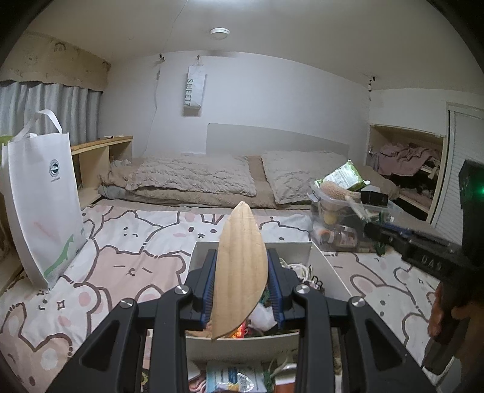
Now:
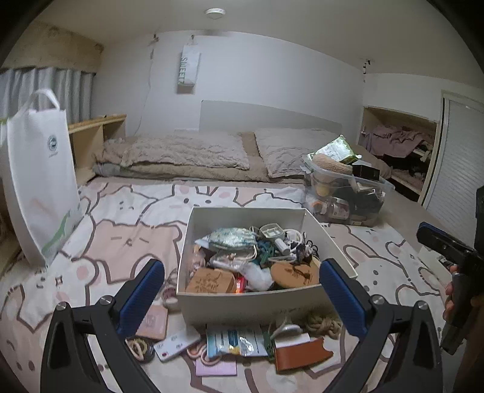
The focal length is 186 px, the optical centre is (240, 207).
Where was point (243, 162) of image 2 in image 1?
[249, 188]
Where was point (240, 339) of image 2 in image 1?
[239, 376]
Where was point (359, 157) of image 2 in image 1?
[367, 183]
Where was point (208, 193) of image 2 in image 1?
[213, 222]
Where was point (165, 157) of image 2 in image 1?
[171, 183]
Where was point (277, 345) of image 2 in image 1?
[277, 382]
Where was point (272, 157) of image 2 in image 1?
[279, 182]
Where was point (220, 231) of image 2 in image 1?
hidden
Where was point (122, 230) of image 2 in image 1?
[125, 258]
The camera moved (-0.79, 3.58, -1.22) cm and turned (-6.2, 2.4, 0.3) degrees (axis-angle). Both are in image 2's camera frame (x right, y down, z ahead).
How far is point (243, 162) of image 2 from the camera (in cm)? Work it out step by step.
In image 1: (249, 188)
Lens distortion: small
Without the rotation = (249, 188) rotated by (6.2, -2.4, -0.3) degrees = (241, 167)
Disparity in y = 167 - 162 = 5 px, too small to triangulate
Depth ≈ 94.3 cm
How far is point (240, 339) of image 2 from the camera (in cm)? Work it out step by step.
In image 1: (239, 376)
Lens distortion: too large to triangulate
Depth ≈ 24.9 cm
